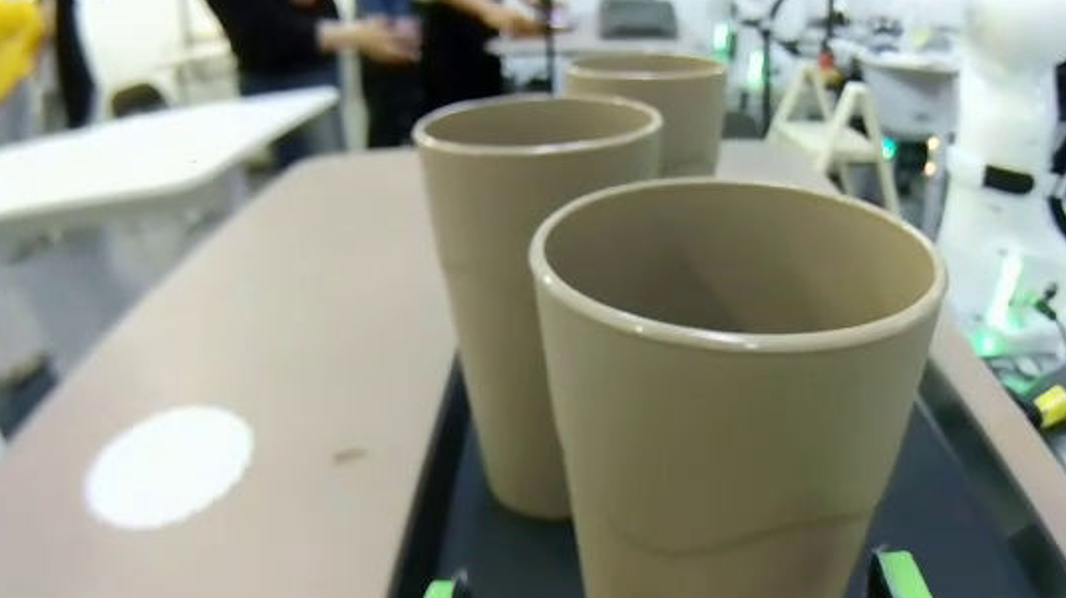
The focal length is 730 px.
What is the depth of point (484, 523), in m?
0.299
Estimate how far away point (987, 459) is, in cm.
30.8
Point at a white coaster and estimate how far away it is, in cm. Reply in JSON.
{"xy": [179, 459], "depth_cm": 33.4}
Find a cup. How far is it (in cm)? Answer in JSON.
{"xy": [740, 555], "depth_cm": 13.5}
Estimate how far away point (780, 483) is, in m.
0.124
